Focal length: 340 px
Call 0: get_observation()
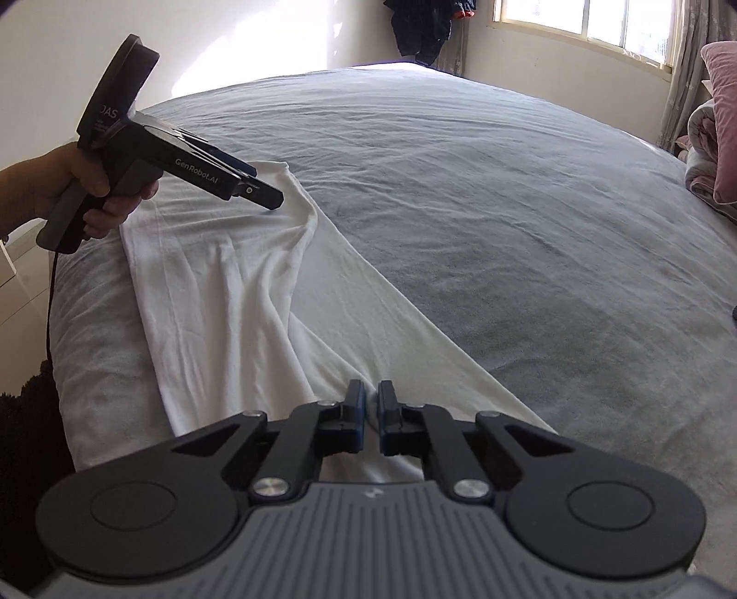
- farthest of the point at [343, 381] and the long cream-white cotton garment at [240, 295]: The long cream-white cotton garment at [240, 295].
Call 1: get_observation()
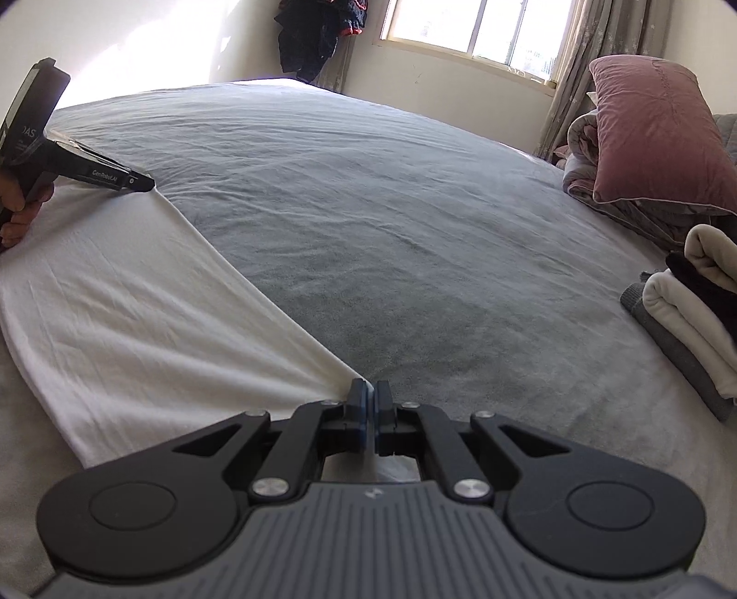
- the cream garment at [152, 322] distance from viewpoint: 15 cm.
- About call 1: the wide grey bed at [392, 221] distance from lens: 33 cm.
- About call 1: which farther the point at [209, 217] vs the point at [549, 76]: The point at [549, 76].
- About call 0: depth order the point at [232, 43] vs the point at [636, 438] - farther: The point at [232, 43].
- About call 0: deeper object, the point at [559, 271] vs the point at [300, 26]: The point at [300, 26].
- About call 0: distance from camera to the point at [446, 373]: 17 cm.
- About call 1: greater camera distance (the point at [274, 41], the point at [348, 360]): The point at [274, 41].
